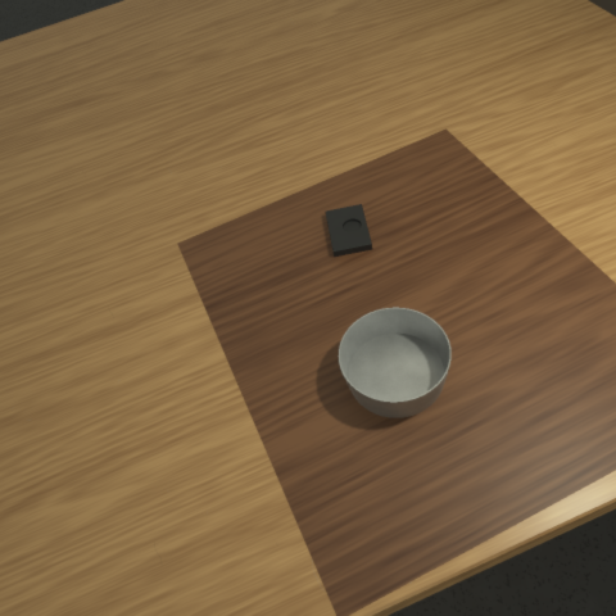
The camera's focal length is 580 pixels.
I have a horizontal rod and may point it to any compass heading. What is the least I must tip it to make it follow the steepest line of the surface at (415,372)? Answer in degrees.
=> 0
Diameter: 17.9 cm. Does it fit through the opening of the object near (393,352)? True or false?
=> false
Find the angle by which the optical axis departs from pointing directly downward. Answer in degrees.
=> 39
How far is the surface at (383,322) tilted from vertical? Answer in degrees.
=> 7
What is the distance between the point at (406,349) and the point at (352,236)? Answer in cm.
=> 15.6
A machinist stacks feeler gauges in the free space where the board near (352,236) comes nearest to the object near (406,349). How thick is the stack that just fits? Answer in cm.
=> 11.3
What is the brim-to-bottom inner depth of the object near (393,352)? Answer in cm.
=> 3.4
